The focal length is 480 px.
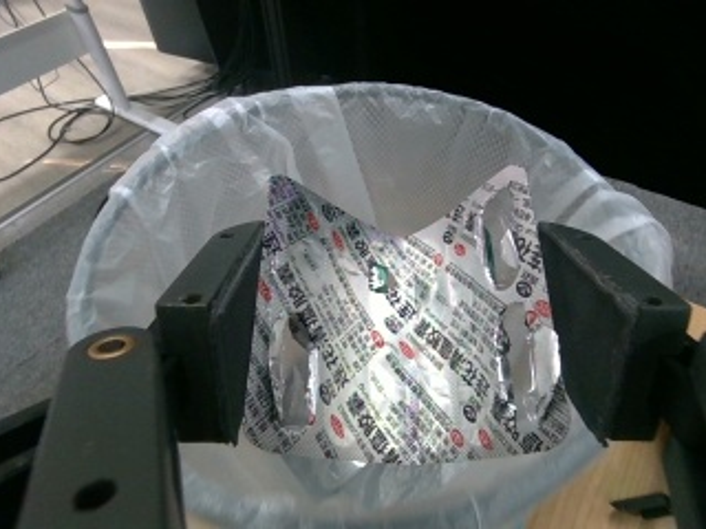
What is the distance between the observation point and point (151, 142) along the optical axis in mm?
1756

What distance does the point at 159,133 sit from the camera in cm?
176.2

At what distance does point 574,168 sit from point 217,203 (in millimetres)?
187

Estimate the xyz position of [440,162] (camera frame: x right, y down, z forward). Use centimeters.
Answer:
(5.2, -6.1, 28.3)

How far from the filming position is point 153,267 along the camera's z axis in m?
0.232

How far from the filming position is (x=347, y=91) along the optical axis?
272mm

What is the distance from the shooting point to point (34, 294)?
1.340m

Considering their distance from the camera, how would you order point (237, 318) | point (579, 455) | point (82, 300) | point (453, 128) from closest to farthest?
1. point (237, 318)
2. point (579, 455)
3. point (82, 300)
4. point (453, 128)

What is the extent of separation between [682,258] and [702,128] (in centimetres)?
34.9

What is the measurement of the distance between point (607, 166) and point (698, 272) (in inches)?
14.25

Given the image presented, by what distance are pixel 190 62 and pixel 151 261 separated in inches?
85.15

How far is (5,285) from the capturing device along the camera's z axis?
136.3cm

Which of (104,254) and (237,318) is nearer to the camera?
(237,318)

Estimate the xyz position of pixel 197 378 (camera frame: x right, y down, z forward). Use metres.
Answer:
(-0.025, 0.018, 0.078)

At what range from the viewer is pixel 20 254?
143.7 cm

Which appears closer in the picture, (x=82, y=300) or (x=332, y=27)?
(x=82, y=300)

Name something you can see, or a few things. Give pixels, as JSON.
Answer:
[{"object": "foil blister pack", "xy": [404, 331]}]

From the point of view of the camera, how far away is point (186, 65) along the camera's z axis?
209.2 cm
